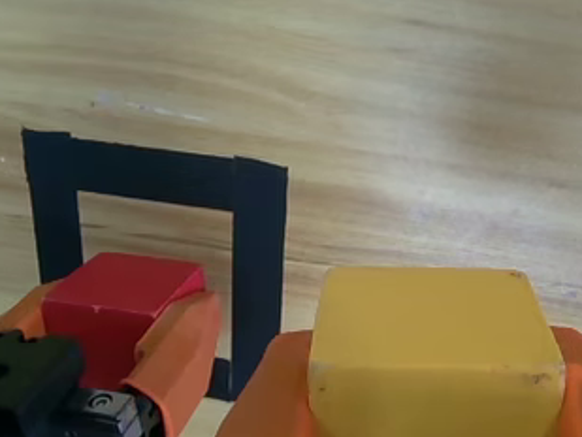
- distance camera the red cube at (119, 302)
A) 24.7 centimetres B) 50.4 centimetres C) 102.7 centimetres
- A) 24.7 centimetres
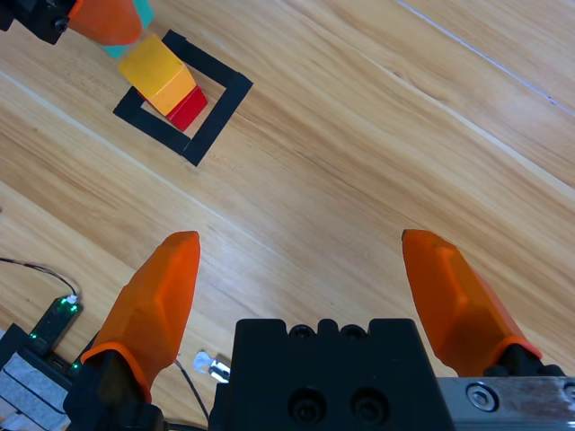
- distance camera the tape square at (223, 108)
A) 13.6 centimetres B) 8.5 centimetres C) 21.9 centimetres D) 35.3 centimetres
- D) 35.3 centimetres
